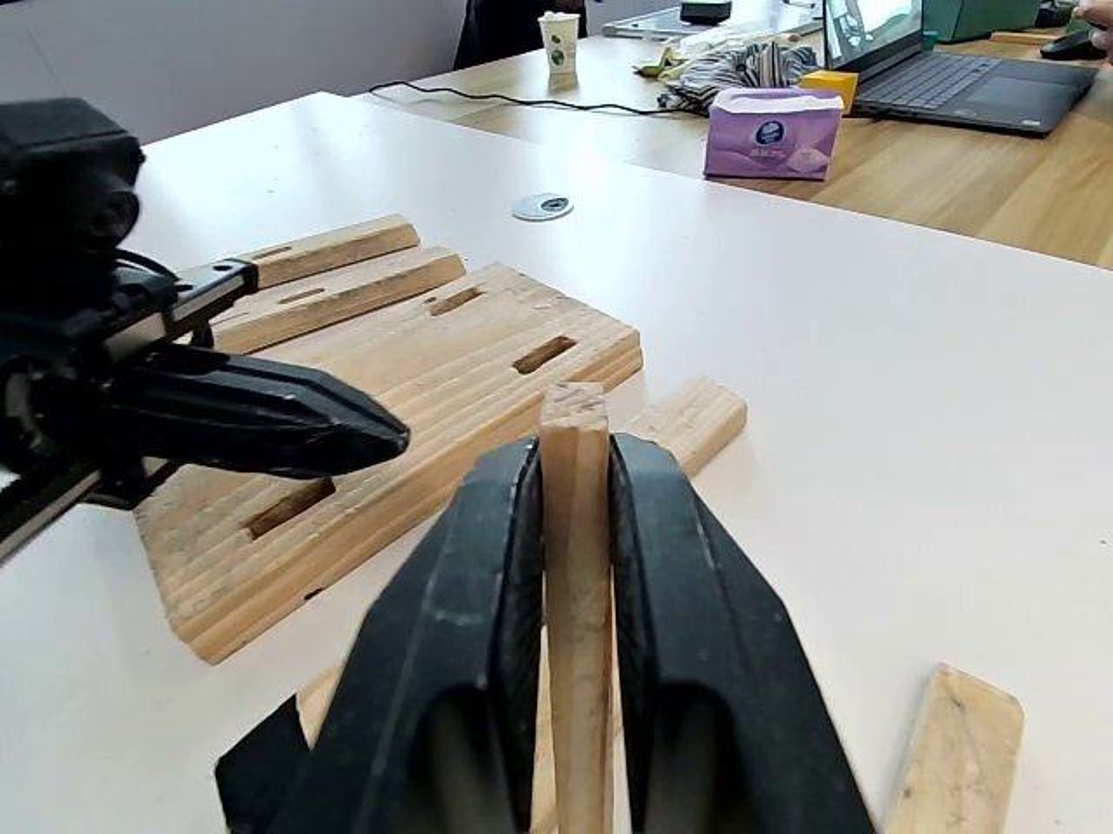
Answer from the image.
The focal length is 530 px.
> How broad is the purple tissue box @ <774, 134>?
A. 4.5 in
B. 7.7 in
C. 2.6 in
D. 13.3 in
A. 4.5 in
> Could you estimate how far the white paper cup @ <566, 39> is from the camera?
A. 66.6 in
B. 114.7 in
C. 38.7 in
C. 38.7 in
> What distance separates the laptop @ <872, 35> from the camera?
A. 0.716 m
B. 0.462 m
A. 0.716 m
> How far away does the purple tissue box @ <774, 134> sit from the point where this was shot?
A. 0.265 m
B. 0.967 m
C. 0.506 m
C. 0.506 m
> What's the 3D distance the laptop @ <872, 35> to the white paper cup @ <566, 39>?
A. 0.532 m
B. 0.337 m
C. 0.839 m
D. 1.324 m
A. 0.532 m
